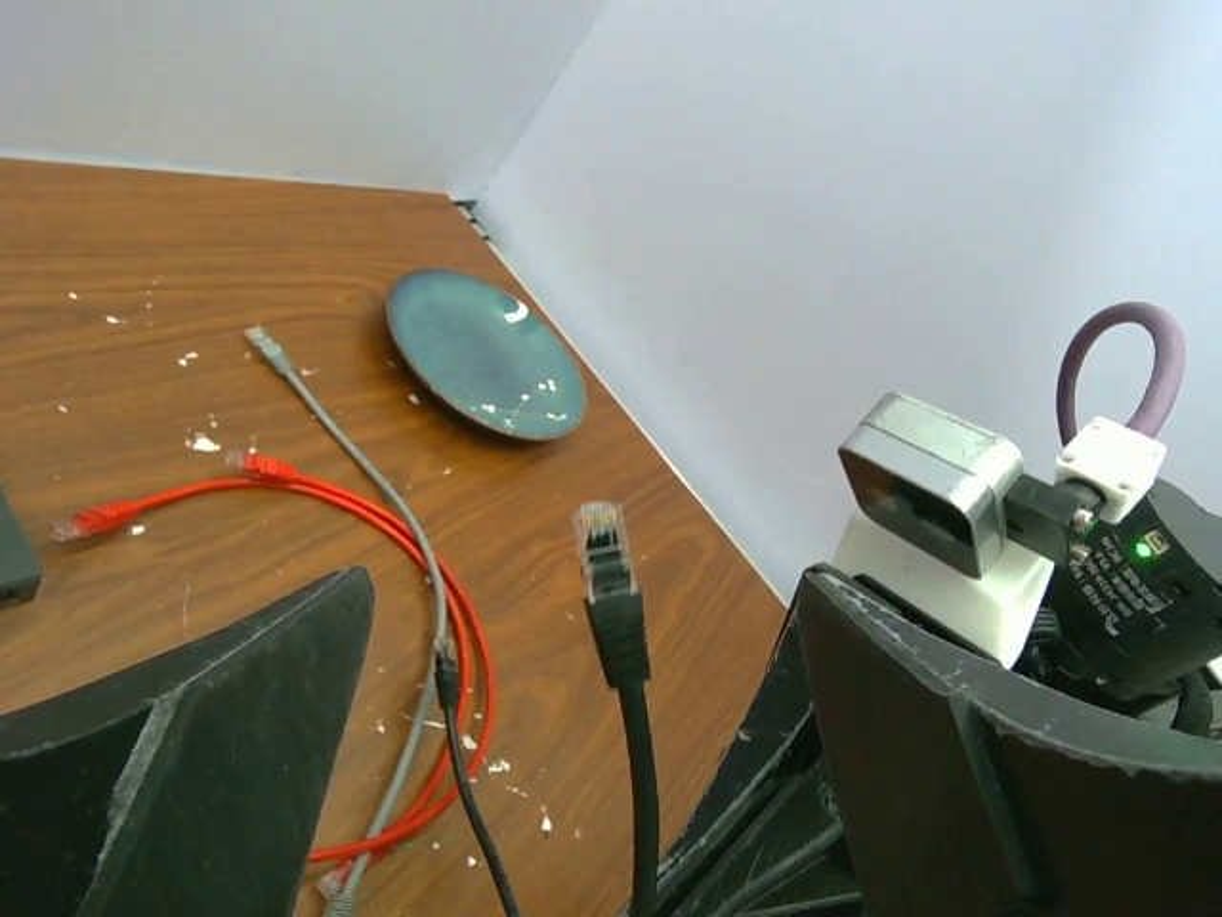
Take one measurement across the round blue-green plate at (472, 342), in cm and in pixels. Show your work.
Physical size ≈ 20.9 cm
Edges: (407, 275), (565, 433)
Size in the image = √((565 - 407)² + (433 - 275)²) = 223 px
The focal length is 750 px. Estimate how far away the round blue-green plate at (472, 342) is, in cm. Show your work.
Depth = focal length · physical size / size in the image = 750 · 20.9 / 223 = 70.3 cm
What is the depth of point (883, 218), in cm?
72.4
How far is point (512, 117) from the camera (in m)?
0.87
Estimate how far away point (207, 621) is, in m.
0.41
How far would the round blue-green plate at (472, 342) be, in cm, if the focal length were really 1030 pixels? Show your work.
Depth = focal length · physical size / size in the image = 1030 · 20.9 / 223 = 96.5 cm
